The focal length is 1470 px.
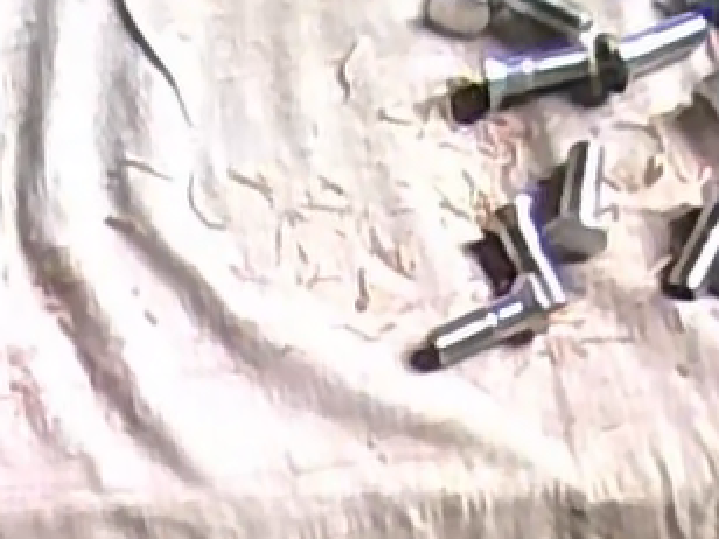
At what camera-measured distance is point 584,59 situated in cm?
48.8

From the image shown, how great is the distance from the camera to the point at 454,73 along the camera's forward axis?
19.47 inches

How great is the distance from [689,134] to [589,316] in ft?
0.241

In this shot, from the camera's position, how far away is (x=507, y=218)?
0.459m

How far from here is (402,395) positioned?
0.435 meters

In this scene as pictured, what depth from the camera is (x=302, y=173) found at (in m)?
0.477

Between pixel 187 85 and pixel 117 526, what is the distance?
0.505 feet

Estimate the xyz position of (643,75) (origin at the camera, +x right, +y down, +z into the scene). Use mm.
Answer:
(93, -63, 488)

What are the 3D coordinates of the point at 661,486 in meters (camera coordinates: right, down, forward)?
(0.089, 0.063, 0.425)

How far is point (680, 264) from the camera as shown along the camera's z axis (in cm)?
45.1

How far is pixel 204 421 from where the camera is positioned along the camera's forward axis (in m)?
0.435

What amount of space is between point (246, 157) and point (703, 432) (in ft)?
0.556

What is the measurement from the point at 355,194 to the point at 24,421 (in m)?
0.125

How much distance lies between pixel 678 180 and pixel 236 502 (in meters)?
0.174

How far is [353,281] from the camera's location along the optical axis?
45.8cm

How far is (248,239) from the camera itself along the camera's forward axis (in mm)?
466

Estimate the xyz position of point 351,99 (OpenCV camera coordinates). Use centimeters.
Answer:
(-0.3, -5.5, 49.0)
